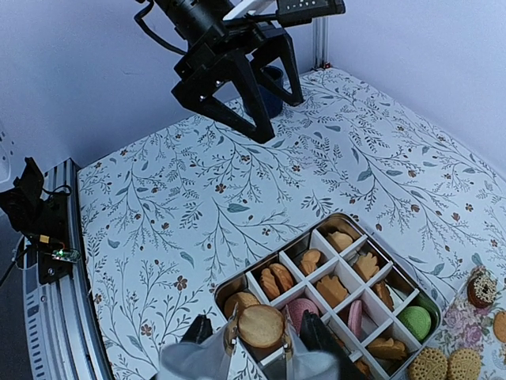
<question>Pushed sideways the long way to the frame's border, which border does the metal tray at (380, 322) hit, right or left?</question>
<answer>Left.</answer>
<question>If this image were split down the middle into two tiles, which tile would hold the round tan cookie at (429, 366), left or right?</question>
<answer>Right.</answer>
